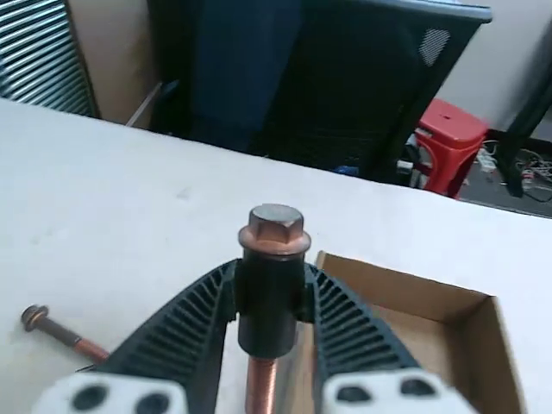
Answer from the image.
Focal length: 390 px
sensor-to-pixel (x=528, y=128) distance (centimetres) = 204.1
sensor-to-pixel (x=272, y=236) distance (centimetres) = 11.3
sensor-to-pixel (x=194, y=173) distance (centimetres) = 44.1
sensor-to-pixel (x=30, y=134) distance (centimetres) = 46.2
